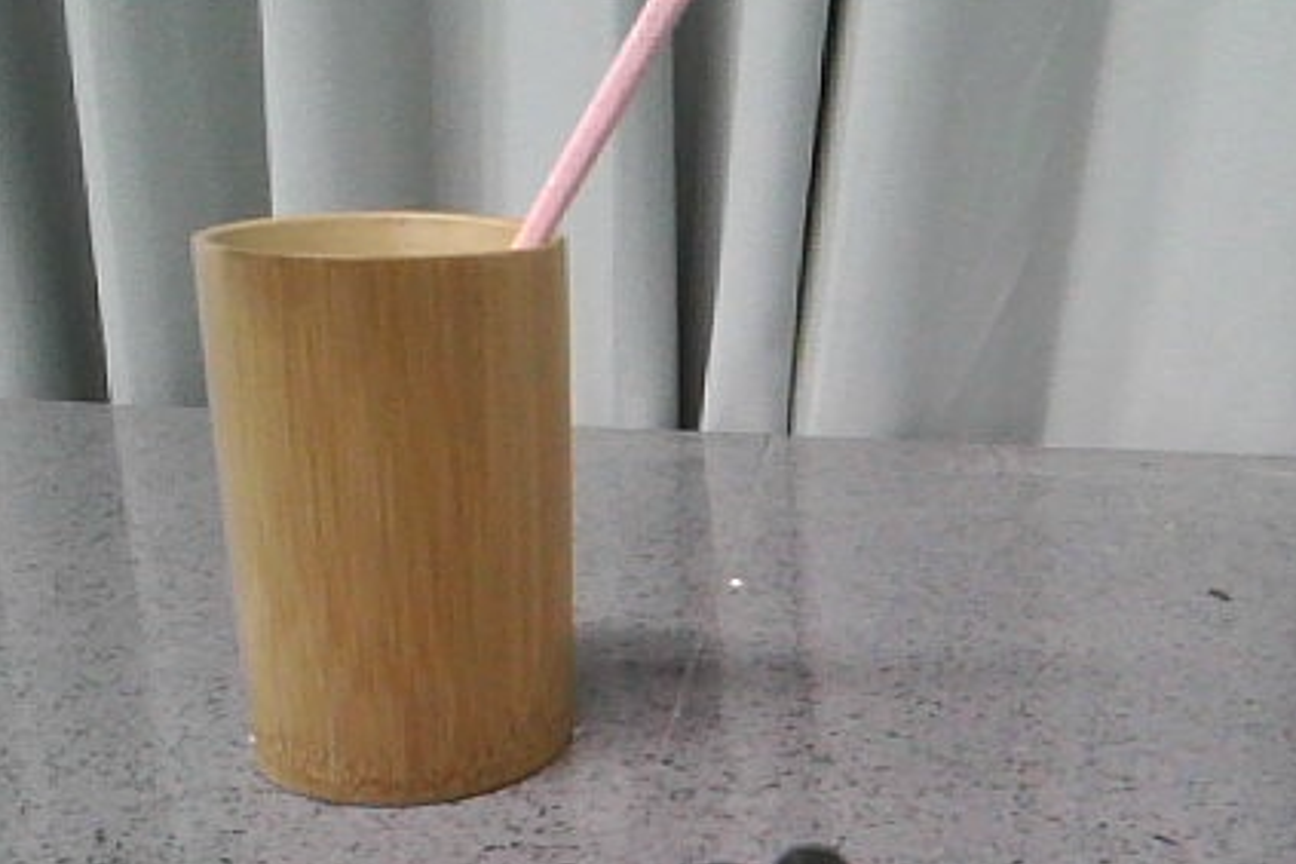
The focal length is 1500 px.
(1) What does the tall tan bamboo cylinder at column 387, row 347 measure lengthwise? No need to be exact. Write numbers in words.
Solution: Fifteen centimetres
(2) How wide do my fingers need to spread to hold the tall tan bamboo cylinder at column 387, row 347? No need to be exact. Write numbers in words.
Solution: Eight centimetres
